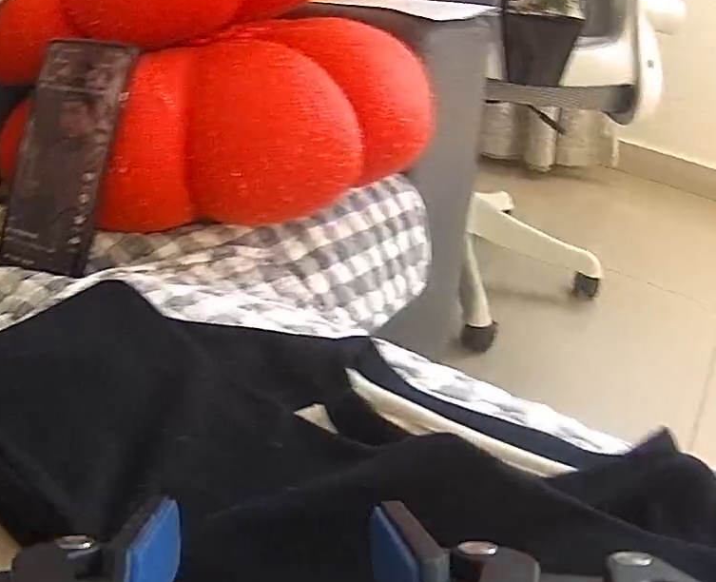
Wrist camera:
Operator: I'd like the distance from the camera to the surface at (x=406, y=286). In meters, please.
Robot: About 0.658 meters
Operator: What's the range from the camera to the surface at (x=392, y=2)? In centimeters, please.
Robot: About 73.8 centimeters
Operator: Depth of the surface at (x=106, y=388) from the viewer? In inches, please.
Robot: About 11.3 inches
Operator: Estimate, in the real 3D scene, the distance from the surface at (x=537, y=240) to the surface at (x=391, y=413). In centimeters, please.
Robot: About 104.3 centimeters
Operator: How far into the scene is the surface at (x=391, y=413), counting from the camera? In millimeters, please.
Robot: About 302 millimeters
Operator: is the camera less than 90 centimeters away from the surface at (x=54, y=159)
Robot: Yes
